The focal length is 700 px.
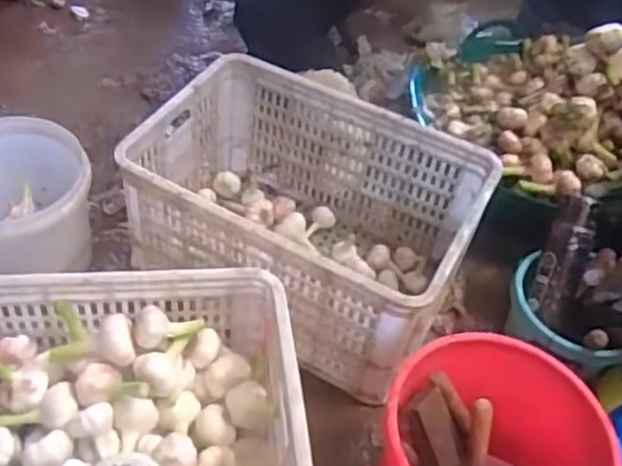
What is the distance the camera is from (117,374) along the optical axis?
90.6 cm

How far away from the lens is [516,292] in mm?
1188

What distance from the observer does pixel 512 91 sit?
61.50 inches

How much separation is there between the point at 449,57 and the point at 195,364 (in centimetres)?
91.3

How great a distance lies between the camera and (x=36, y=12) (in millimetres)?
1913

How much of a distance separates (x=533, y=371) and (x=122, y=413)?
21.15 inches

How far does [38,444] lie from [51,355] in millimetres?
121

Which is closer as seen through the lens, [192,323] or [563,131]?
[192,323]

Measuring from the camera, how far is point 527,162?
1292 millimetres

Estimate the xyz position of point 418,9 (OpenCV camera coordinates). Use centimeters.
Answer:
(27.2, -57.4, 180.1)

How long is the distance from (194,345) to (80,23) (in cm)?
126.3

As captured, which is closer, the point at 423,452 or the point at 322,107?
the point at 423,452

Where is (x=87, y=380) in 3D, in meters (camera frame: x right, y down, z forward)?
(-0.289, 0.189, 0.895)

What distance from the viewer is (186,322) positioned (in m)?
0.96

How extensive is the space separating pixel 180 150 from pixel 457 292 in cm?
55.8

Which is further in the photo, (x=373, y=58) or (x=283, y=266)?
(x=373, y=58)

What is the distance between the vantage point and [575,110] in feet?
4.25

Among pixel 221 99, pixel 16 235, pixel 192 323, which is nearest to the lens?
pixel 192 323

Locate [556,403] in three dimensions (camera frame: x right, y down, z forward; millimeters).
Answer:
(316, 220, 951)

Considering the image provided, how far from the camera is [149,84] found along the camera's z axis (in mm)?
1696

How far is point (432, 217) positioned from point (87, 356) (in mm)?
665

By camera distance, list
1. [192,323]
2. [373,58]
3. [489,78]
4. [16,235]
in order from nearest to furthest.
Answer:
1. [192,323]
2. [16,235]
3. [489,78]
4. [373,58]

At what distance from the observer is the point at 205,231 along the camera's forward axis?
106.0 centimetres
